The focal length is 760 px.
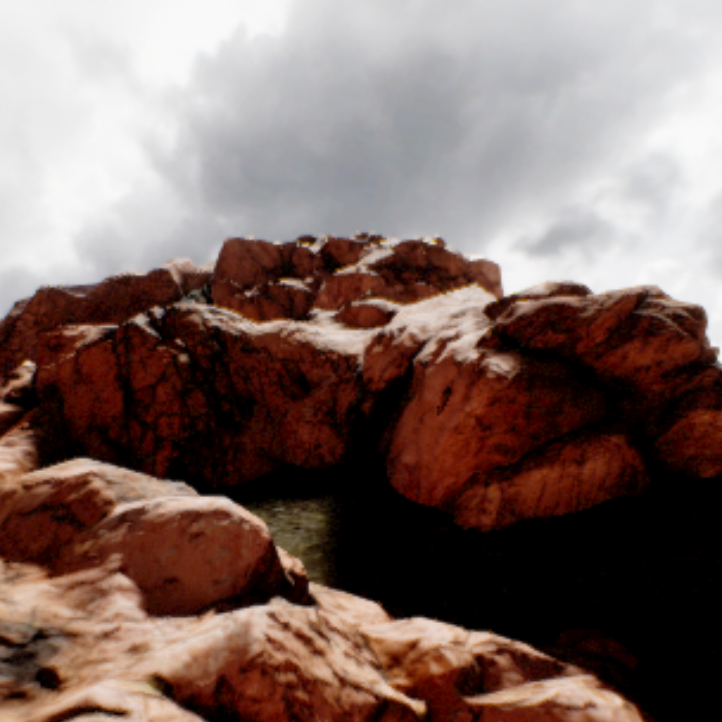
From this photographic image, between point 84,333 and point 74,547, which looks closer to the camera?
point 74,547

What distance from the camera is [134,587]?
17926mm

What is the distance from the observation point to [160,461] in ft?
127

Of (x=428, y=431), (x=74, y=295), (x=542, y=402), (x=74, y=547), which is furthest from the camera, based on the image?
(x=74, y=295)

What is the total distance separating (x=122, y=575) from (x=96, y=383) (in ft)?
85.3

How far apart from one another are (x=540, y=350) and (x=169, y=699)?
22061 millimetres

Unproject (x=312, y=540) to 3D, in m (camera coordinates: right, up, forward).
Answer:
(-2.09, -7.65, 31.17)

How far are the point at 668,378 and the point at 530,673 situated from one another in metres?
15.0

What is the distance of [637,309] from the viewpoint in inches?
1274

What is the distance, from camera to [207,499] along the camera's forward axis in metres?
20.1

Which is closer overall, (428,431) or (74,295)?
(428,431)

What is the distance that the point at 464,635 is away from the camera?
68.6 ft

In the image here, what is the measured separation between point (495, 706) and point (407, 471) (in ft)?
51.7

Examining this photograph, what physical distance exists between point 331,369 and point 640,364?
16.9 meters

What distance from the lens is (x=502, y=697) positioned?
18741mm

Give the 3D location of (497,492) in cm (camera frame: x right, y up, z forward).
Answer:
(518, -524, 2948)

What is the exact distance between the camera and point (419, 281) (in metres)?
70.8

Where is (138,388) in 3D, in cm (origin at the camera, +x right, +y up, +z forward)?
(-1242, -168, 4142)

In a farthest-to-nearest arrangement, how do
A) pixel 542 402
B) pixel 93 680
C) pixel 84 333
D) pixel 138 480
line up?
pixel 84 333 → pixel 542 402 → pixel 138 480 → pixel 93 680

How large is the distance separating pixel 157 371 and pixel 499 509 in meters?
21.5

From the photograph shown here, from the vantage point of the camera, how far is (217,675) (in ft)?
48.2

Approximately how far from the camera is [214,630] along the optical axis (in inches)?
614

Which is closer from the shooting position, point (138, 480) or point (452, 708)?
point (452, 708)
